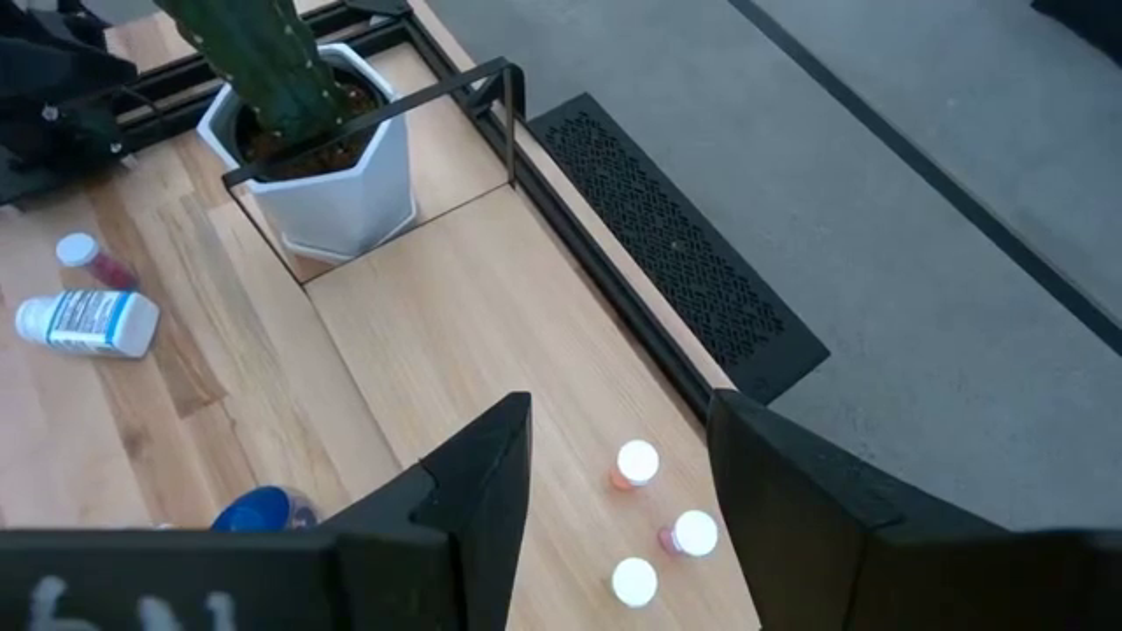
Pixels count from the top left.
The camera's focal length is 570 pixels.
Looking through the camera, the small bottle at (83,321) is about 45cm away.
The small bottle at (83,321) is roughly 5cm across.
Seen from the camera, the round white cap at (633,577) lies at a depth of 33cm.
